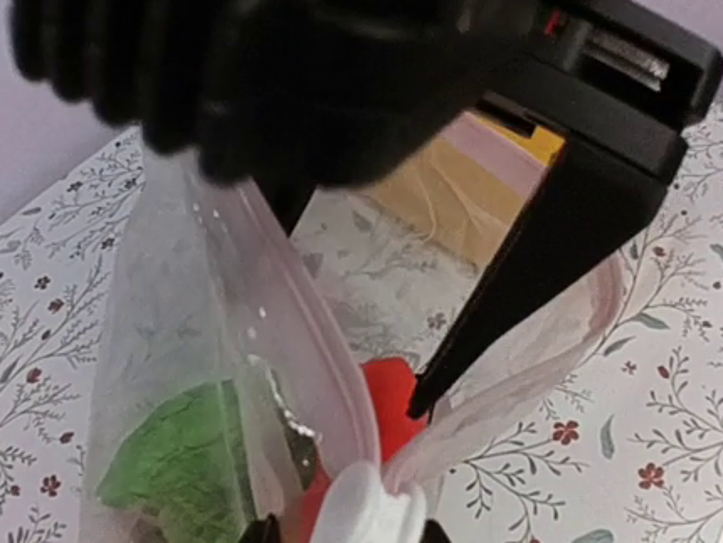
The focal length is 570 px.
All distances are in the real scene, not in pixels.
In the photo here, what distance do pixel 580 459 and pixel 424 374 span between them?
0.808 ft

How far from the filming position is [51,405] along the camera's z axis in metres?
0.39

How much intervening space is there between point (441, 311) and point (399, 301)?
0.03 m

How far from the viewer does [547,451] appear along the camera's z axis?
0.33m

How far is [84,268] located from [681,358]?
1.645 feet

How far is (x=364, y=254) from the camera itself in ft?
1.51

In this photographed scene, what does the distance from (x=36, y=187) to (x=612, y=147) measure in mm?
651

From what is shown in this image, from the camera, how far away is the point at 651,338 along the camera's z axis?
14.78 inches

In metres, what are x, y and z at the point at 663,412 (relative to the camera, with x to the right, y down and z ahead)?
(0.199, 0.094, 0.336)

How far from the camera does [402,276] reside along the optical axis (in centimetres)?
44.2

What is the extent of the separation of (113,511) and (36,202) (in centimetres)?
39.8

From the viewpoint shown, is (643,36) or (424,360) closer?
(643,36)

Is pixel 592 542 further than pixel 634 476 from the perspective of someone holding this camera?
No

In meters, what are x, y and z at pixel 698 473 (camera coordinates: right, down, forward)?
(0.212, 0.128, 0.304)

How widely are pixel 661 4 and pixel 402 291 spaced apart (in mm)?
511

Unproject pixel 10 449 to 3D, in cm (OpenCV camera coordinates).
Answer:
(-26.2, 13.7, 36.2)

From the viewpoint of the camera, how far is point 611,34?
92 millimetres

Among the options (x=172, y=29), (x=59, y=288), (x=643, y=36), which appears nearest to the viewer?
(x=172, y=29)

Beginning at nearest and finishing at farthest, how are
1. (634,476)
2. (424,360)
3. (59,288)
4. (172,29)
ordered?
(172,29) < (634,476) < (424,360) < (59,288)

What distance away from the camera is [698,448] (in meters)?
0.32

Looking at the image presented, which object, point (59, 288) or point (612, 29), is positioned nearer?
point (612, 29)

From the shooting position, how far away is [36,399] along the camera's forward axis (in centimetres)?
39.2

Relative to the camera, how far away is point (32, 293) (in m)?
0.47
